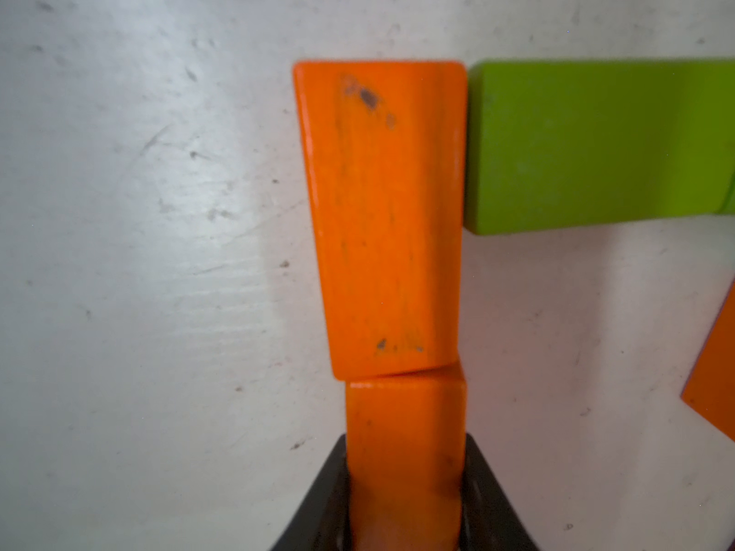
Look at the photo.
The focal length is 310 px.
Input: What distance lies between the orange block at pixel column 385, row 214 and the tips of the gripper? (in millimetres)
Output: approx 71 millimetres
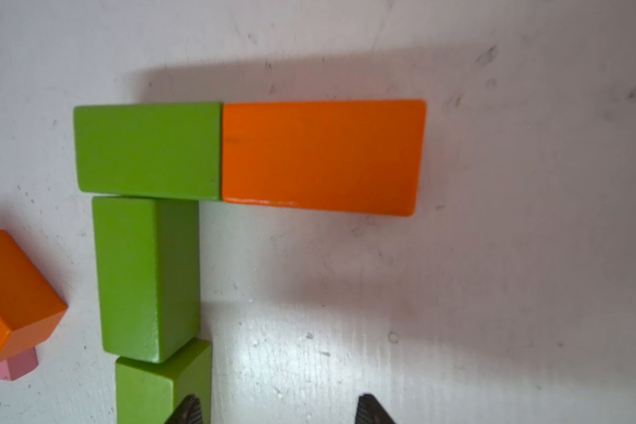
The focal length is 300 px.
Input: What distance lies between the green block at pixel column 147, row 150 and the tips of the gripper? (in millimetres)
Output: approx 94 millimetres
